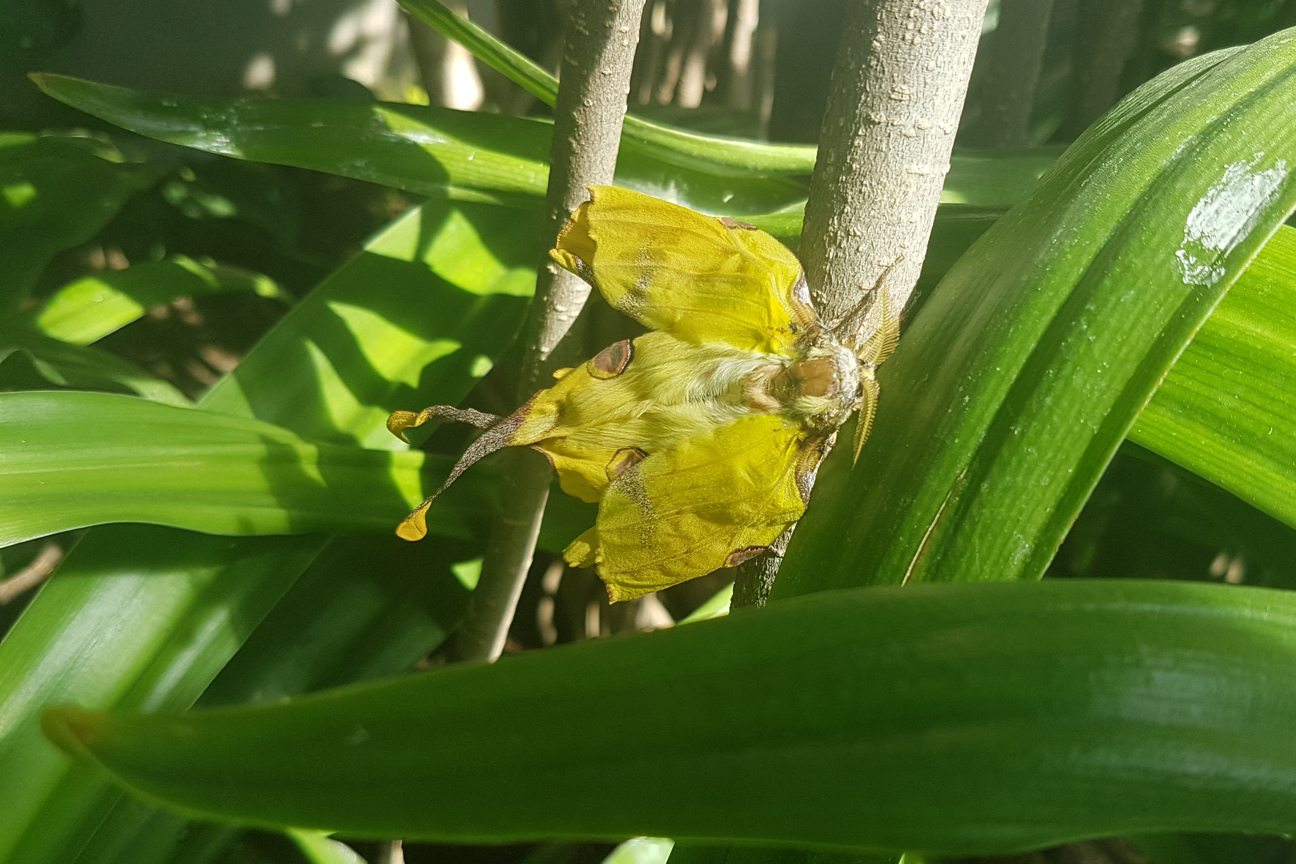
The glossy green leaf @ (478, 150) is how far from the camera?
about 23.5 centimetres
